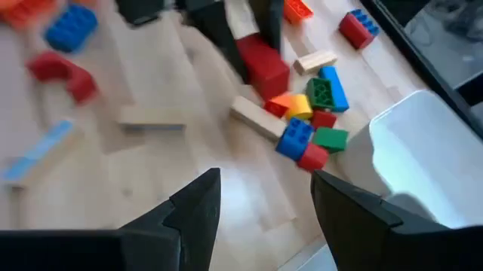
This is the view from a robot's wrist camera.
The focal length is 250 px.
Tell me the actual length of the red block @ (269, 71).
Around 61 mm
